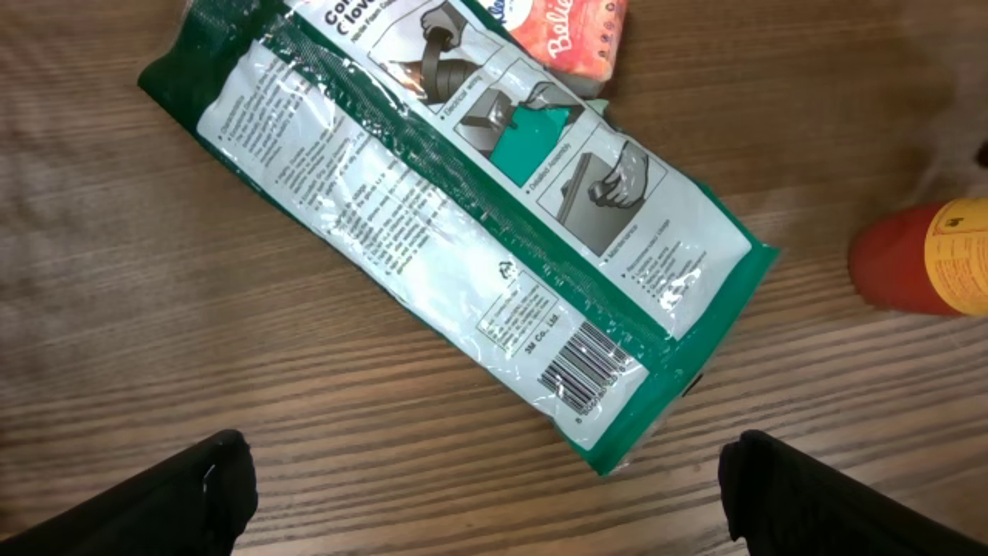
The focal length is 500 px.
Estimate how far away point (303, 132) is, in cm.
21.8
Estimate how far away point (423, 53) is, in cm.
21.4
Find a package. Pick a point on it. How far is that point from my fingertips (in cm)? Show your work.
Where the fingertips would meet: pixel (490, 456), depth ≈ 9.5 cm
Package: pixel (448, 232), depth ≈ 21.9 cm
Ahead = object depth − fingertip depth = 21.9 − 9.5 = 12.4 cm
Right of the fingertips ≈ -2.0 cm
Down from the fingertips ≈ -5.4 cm
Total distance = √(ahead² + right² + down²) = √(12.4² + (-2.0)² + (-5.4)²) = 13.7 cm
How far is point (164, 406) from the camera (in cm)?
23.6
